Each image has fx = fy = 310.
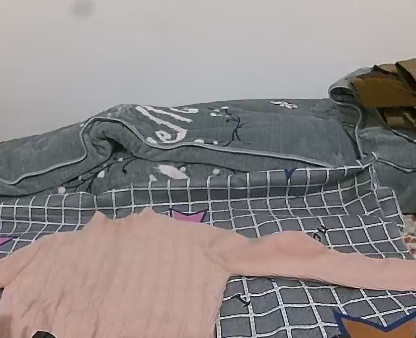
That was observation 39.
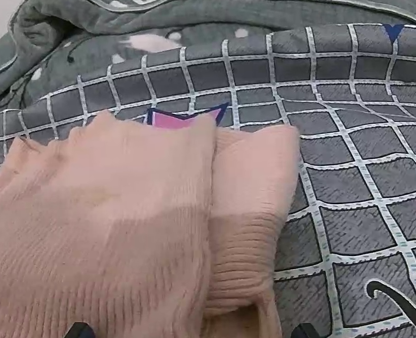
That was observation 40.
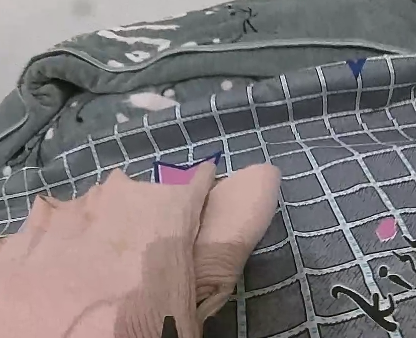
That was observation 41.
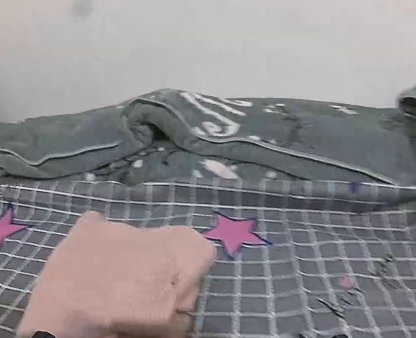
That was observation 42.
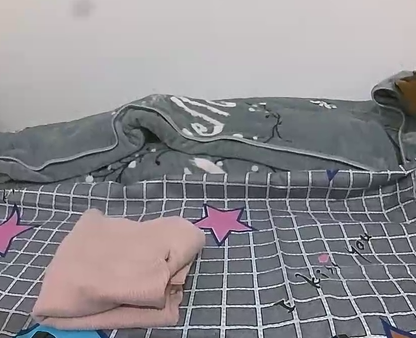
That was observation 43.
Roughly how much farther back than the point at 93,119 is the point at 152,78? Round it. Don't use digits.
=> twenty-one centimetres
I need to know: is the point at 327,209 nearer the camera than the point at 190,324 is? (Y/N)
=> N
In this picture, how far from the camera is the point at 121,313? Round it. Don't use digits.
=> thirty-two centimetres
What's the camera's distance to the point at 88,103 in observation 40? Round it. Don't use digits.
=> thirty-four centimetres
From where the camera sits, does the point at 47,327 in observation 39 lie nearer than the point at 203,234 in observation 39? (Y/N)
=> Y
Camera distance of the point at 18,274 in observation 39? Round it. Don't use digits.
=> forty-five centimetres
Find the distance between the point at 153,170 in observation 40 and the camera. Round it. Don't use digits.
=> twenty centimetres
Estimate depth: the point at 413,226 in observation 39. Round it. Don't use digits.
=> fifty-eight centimetres
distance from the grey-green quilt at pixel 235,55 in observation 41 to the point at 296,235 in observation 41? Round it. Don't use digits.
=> twenty-six centimetres
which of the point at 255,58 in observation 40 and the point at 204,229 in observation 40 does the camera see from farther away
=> the point at 255,58 in observation 40
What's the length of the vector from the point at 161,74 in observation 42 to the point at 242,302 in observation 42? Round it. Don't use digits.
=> eighty centimetres
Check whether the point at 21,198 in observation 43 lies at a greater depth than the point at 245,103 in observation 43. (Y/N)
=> N
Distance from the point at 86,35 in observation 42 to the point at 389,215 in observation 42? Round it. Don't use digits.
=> one hundred three centimetres
